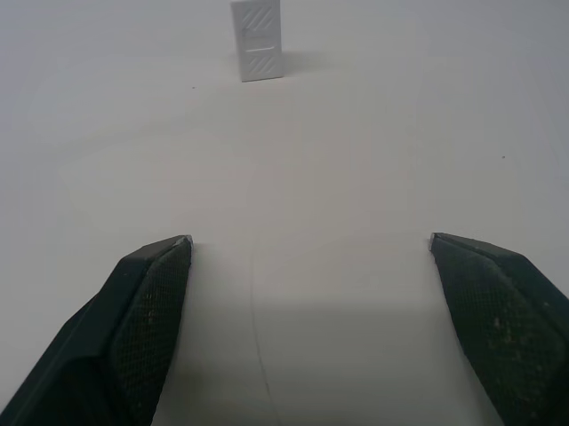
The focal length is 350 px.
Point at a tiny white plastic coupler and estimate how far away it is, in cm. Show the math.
Position in the image: (256, 40)
Edge pixels: (236, 41), (280, 38)
Size in pixels = √((280 - 236)² + (41 - 38)²) = 44 px
Physical size ≈ 1.9 cm
Depth = focal length · physical size / size in pixels = 350 · 1.9 / 44 = 15.1 cm
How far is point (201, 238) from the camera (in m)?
0.105
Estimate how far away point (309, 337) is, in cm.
8.7
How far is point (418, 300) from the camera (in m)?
0.093
